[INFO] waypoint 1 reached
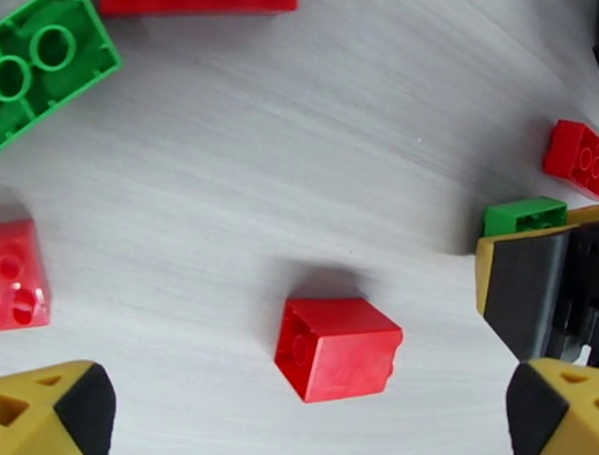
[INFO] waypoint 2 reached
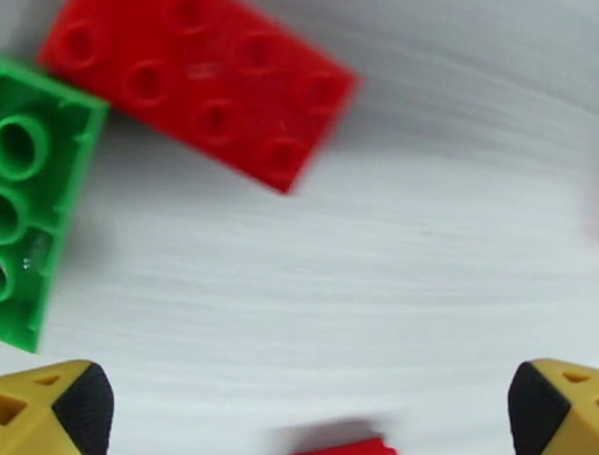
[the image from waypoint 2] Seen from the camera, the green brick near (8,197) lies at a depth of eighty-six millimetres.
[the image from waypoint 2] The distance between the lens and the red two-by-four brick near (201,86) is ninety-two millimetres.
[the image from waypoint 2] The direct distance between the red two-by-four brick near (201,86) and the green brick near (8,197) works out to forty-seven millimetres.
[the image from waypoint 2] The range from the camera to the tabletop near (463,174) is one hundred forty-four millimetres.
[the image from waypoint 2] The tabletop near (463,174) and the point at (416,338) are fifty-nine millimetres apart.
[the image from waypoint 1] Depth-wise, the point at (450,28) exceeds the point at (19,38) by seventy-eight millimetres.
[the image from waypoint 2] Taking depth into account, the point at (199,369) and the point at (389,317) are sixty-three millimetres apart.
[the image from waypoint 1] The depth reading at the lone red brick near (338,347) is one hundred seventy-seven millimetres.
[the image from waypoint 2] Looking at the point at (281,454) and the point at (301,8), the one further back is the point at (281,454).
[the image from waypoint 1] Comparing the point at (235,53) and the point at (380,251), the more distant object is the point at (380,251).
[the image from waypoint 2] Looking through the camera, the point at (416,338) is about one hundred sixty-three millimetres away.
